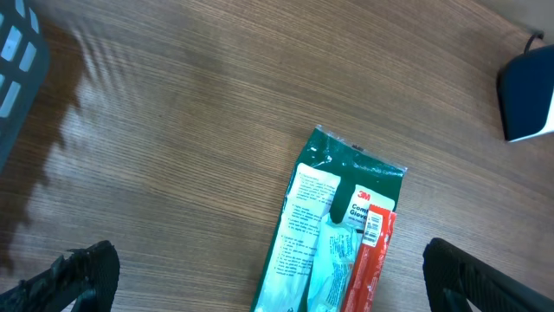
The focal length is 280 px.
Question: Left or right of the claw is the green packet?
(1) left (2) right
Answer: (2) right

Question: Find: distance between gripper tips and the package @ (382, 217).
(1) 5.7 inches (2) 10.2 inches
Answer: (2) 10.2 inches

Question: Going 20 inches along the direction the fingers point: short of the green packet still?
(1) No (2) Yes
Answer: (1) No

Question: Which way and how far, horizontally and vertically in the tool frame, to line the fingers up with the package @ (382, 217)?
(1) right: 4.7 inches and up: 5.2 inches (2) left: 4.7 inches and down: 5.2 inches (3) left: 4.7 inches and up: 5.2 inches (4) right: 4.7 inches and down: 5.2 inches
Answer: (4) right: 4.7 inches and down: 5.2 inches

